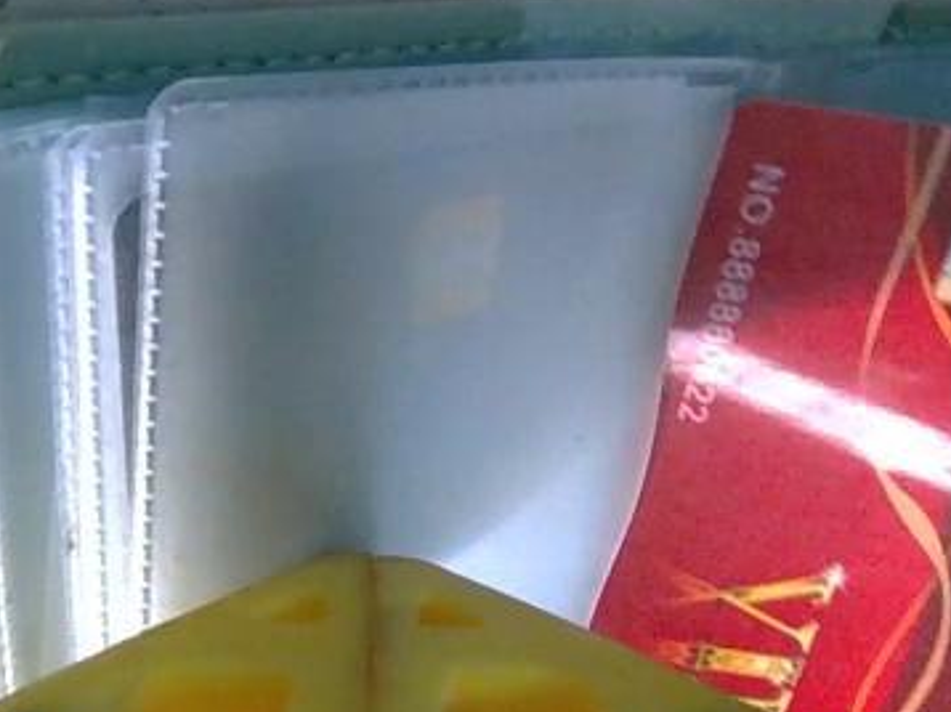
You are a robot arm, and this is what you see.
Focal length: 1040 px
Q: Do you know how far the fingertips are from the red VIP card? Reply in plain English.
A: Measured at the fingertips, my distance to the red VIP card is 59 mm.
